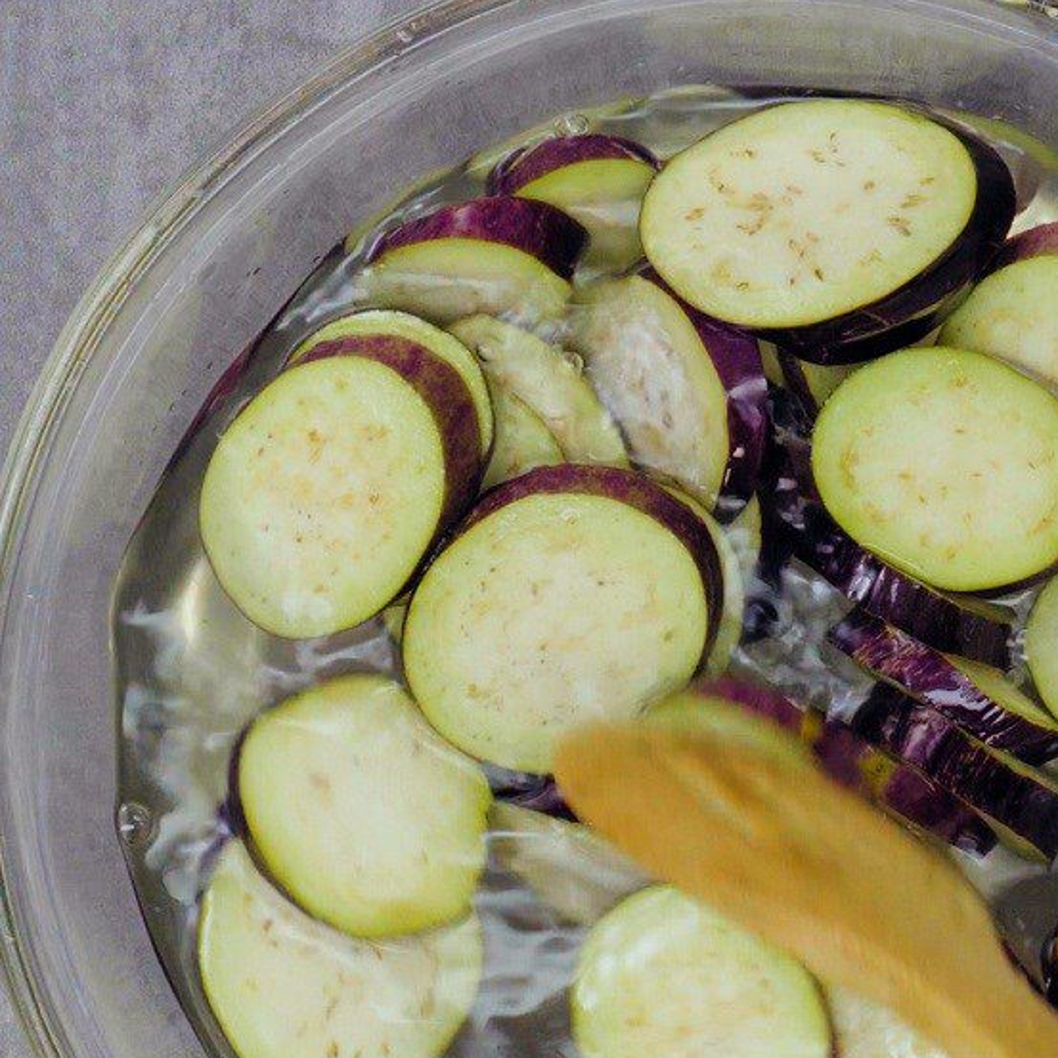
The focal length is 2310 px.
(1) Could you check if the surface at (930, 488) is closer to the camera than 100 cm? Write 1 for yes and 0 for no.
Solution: 1
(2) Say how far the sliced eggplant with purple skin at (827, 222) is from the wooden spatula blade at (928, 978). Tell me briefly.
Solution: Estimated: 15.3 cm.
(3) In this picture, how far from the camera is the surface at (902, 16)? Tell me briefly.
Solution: 50.0 cm, roughly.
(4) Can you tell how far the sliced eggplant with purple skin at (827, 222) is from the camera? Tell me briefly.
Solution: That's 46.1 cm.
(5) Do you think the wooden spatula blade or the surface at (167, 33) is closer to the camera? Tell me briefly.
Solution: Closer: the wooden spatula blade
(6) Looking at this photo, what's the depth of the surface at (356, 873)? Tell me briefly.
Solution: About 46.9 cm from the camera.
